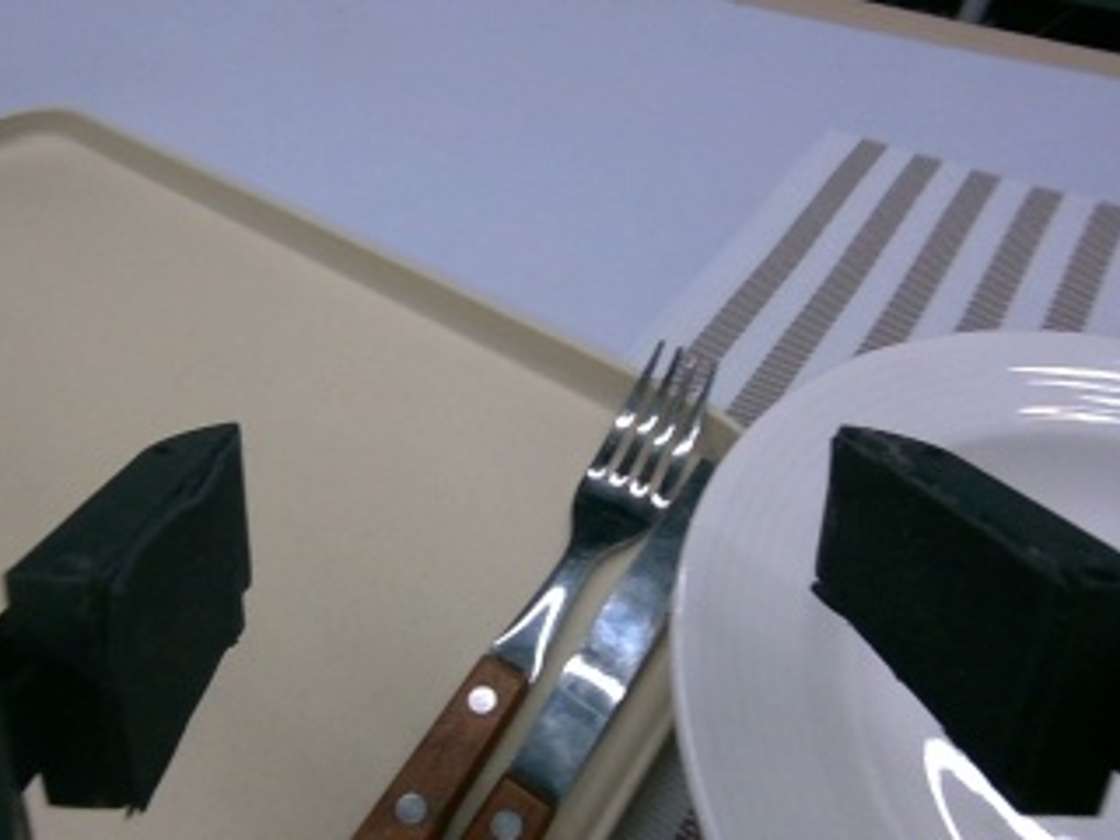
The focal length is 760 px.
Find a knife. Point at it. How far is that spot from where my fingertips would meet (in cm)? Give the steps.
Where the fingertips would meet: pixel (527, 477), depth ~ 11.2 cm
Knife: pixel (600, 673), depth ~ 17.7 cm
Ahead = object depth - fingertip depth = 17.7 - 11.2 = 6.5 cm
Right of the fingertips ~ 2.2 cm
Down from the fingertips ~ 5.1 cm
Straight-line distance = sqrt(ahead**2 + right**2 + down**2) = sqrt(6.5**2 + 2.2**2 + 5.1**2) = 8.5 cm
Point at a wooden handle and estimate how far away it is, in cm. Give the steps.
Position in the image: (446, 768)
Opposite edges: (420, 742), (471, 779)
Apparent size = sqrt((471 - 420)**2 + (779 - 742)**2) = 63 px
Physical size ~ 1.3 cm
Distance from the camera = focal length * physical size / apparent size = 760 * 1.3 / 63 = 15.7 cm
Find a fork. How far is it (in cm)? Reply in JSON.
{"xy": [635, 474], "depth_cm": 21.4}
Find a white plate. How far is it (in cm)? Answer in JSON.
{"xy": [820, 761], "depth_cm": 14.3}
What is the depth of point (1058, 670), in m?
0.065
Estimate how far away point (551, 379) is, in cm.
24.3
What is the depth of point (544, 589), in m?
0.192
